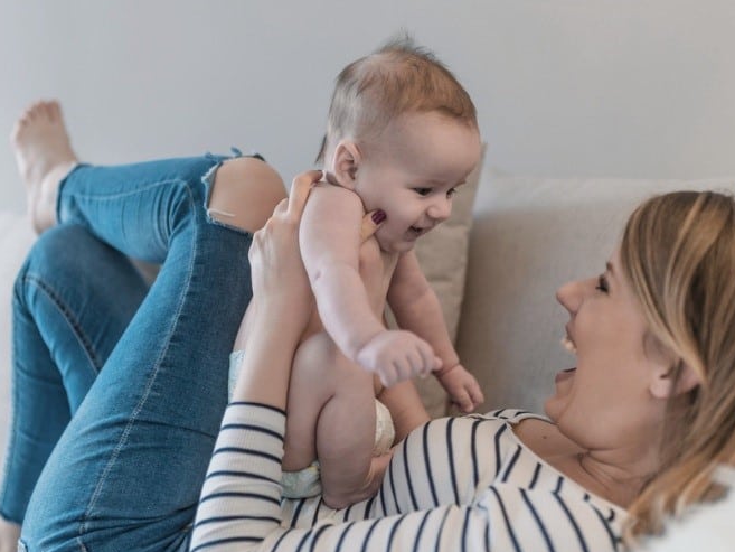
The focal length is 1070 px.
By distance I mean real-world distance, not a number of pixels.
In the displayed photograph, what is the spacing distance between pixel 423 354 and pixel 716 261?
270mm

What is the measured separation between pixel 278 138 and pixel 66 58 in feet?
1.95

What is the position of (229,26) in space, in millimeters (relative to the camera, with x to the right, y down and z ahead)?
(-288, -521, 2251)

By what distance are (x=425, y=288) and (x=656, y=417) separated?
0.44 m

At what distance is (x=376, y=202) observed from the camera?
1214mm

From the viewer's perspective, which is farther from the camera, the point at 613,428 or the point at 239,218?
the point at 239,218

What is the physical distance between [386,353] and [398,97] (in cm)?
35

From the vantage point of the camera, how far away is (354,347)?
1.02m

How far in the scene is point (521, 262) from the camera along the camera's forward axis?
5.11 ft

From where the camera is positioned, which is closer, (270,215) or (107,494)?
(107,494)

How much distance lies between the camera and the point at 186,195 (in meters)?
1.47

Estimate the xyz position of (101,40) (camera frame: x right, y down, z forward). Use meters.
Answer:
(-0.59, -0.52, 2.40)

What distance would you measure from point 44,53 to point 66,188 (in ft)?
2.77

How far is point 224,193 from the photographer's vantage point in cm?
143

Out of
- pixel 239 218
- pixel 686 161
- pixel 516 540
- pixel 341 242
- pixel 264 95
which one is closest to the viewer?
pixel 516 540

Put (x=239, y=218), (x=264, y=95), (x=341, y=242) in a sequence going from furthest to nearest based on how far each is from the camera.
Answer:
(x=264, y=95), (x=239, y=218), (x=341, y=242)

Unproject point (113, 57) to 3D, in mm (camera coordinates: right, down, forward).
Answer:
(-563, -483, 2382)

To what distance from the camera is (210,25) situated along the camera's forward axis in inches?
89.4

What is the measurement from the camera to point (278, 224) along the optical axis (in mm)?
1203

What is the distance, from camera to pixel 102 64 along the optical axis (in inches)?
94.3

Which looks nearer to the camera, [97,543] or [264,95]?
[97,543]

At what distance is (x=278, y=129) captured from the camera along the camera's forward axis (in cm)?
219

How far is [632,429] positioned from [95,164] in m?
1.69
